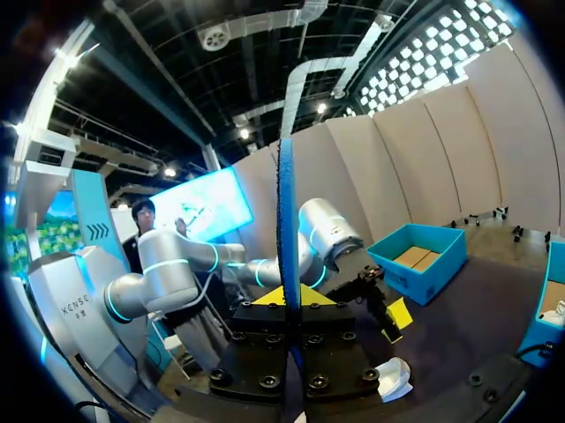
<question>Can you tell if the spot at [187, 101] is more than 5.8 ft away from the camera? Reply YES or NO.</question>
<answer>YES</answer>
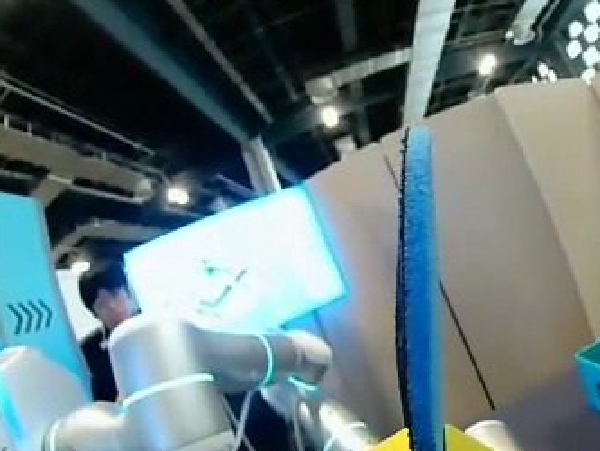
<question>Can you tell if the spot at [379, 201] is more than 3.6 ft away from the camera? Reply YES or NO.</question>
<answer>YES</answer>
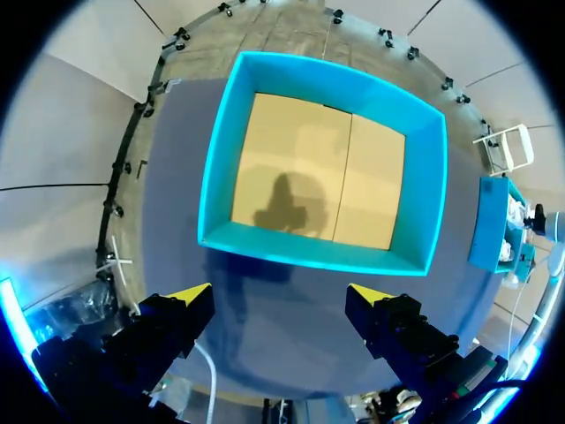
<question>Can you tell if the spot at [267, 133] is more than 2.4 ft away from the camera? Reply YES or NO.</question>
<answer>NO</answer>
